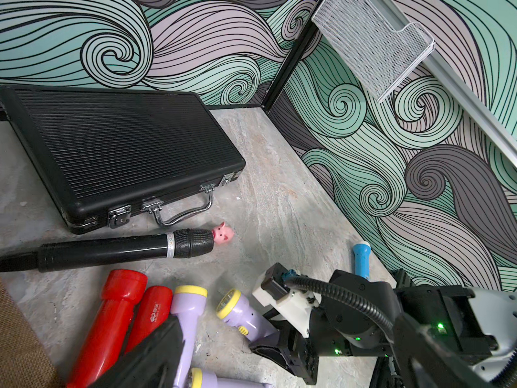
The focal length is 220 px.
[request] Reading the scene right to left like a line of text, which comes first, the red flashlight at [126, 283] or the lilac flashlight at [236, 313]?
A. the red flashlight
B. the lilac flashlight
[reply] B
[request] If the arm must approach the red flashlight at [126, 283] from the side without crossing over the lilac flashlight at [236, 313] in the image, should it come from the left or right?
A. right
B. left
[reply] B
